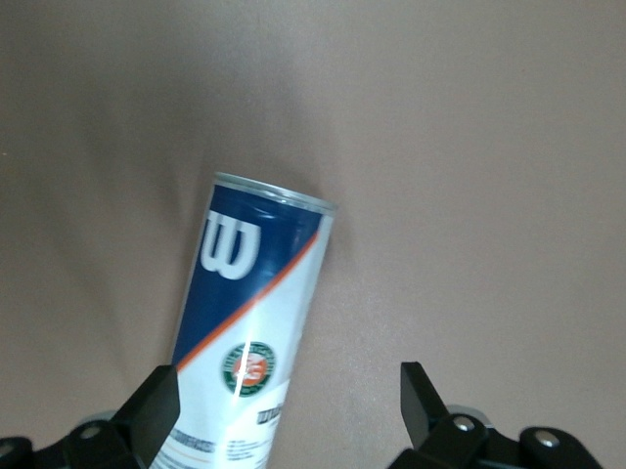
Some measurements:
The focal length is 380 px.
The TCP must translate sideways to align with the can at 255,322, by 18 mm left.
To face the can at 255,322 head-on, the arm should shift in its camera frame up.
